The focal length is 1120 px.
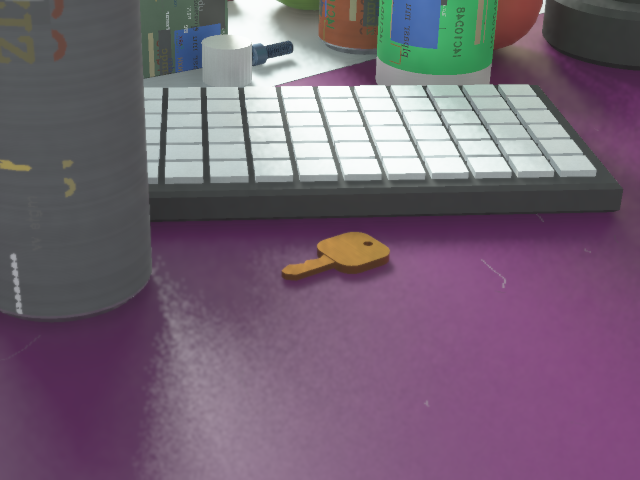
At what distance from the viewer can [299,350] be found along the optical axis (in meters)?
0.385

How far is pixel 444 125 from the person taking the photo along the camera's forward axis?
53.8 cm

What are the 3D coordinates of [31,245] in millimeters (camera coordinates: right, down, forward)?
(-98, 2, 378)

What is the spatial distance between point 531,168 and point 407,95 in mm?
101

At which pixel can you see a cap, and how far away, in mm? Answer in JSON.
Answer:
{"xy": [226, 61], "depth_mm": 610}

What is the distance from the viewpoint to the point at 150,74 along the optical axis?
0.627m

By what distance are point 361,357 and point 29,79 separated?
5.62 inches

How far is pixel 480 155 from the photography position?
0.500 meters

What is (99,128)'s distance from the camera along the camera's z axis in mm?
368

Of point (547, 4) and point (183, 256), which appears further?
point (547, 4)

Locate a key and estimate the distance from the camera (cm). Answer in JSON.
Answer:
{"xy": [342, 256], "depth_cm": 43.9}

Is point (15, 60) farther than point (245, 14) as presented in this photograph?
No

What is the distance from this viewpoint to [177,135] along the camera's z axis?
509 mm

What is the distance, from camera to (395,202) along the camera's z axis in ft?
1.556

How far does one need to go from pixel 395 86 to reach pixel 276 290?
0.192 metres

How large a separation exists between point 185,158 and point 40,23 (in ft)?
0.488

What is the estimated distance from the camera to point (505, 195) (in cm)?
47.8

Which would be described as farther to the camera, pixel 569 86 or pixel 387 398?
pixel 569 86

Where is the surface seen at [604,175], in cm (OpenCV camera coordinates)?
(12.5, -2.8, 49.0)
